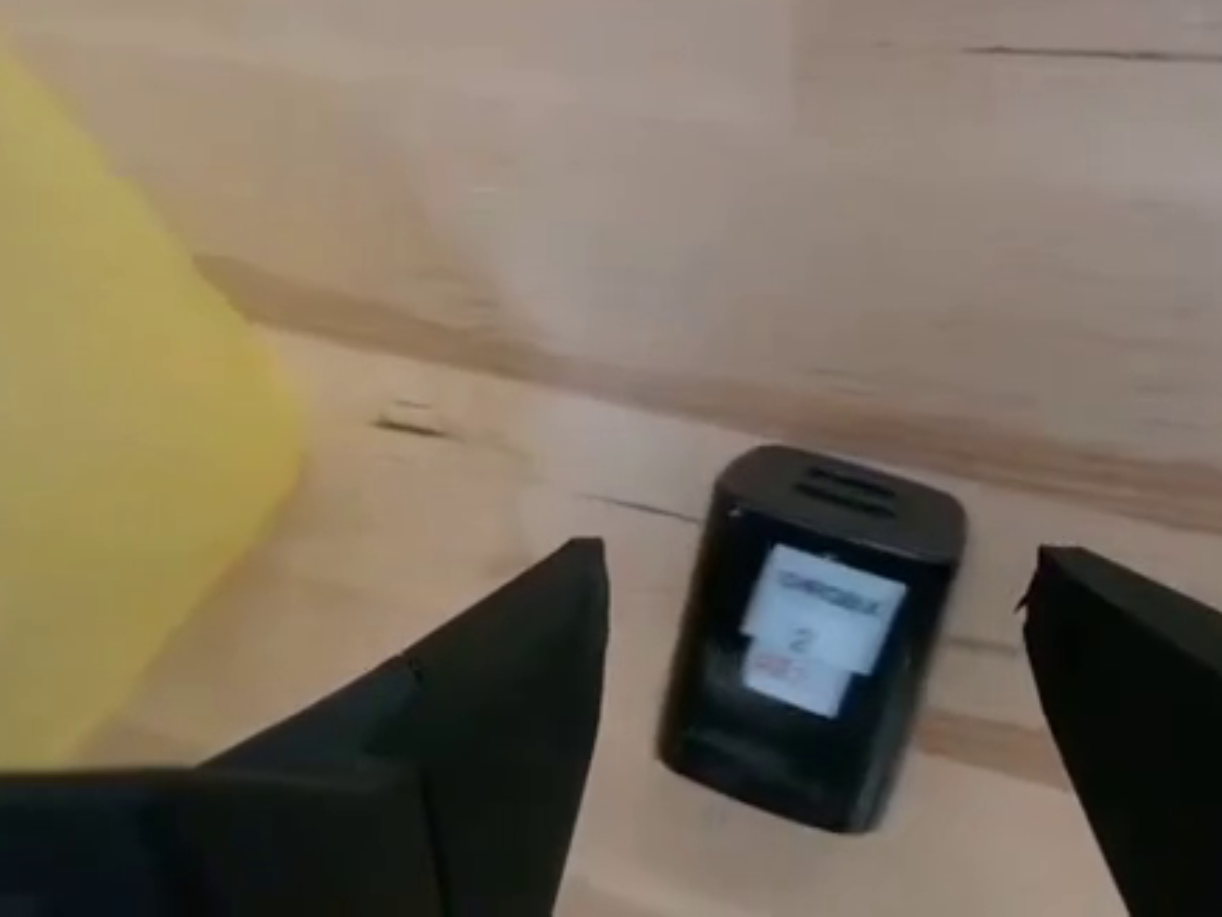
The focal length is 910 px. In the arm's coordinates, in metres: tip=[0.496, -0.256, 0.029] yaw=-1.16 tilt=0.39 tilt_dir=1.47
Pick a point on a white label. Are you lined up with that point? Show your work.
White label: at (817, 629)
Spot straight below the gripper: (827, 573)
Error right in the image ≈ 0.001 m
Error up in the image ≈ -0.004 m
Image right, in the arm's axes = (cos(yaw), sin(yaw)) = (cos(-1.16), sin(-1.16)) = (0.399, -0.917)
Image up, in the arm's axes = (-sin(yaw), cos(yaw)) = (0.917, 0.399)
Move = error right * image right + error up * image up = 0.001 * (0.399, -0.917) + (-0.004) * (0.917, 0.399) = (-0.003, -0.003) m
Target = tip + move = (0.496, -0.256) + (-0.003, -0.003) = (0.493, -0.259) m
Distance to move = sqrt((-0.003)^2 + (-0.003)^2) = 0.004 m
Lined up (within 0.02 m)? 0.004 < 0.02, so yes
